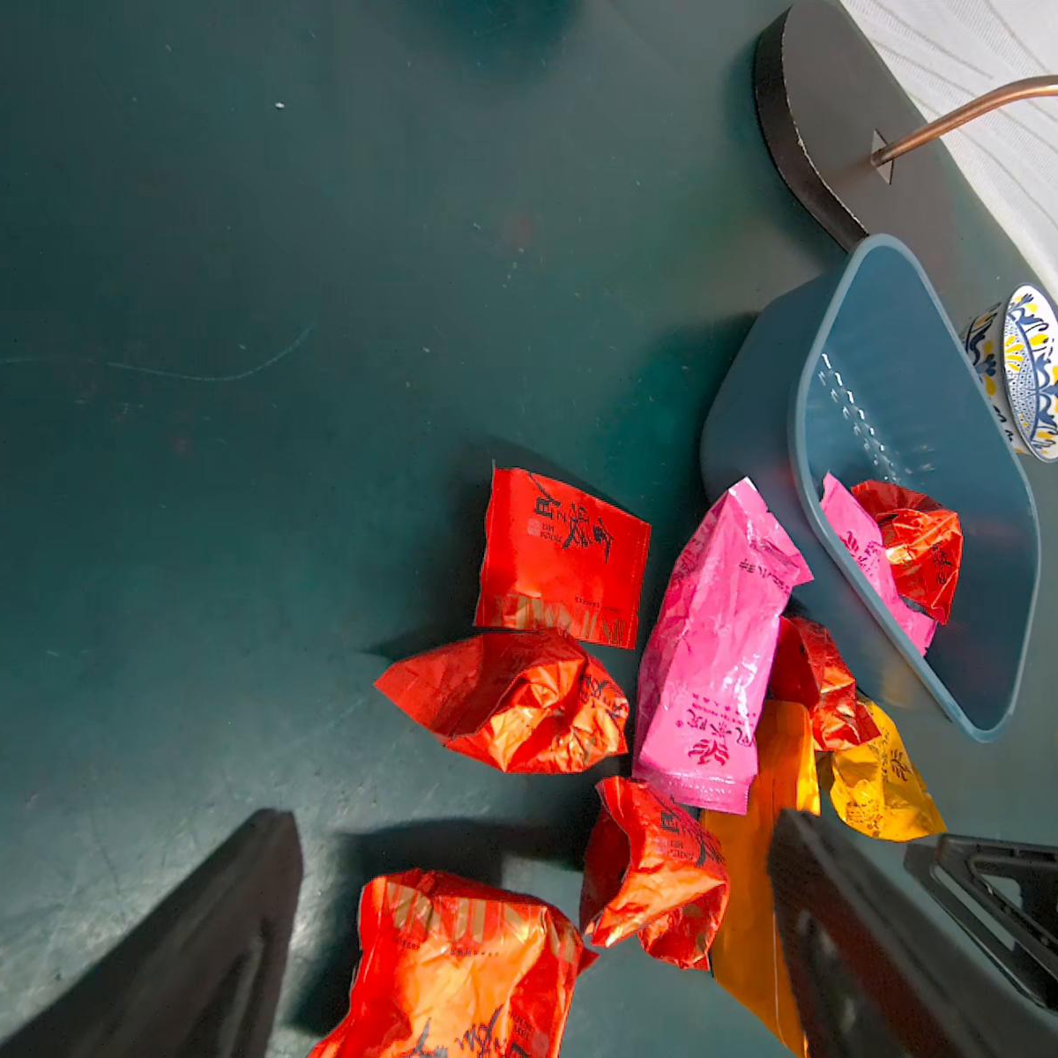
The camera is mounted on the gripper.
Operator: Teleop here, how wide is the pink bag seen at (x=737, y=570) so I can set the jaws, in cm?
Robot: ~4.6 cm
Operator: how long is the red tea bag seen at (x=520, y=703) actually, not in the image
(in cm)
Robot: ~7.5 cm
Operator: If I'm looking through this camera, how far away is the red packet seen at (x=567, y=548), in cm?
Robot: ~22.7 cm
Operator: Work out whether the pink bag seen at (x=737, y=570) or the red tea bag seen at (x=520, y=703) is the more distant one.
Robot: the pink bag
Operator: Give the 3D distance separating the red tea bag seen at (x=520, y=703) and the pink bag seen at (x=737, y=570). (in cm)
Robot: ~10.9 cm
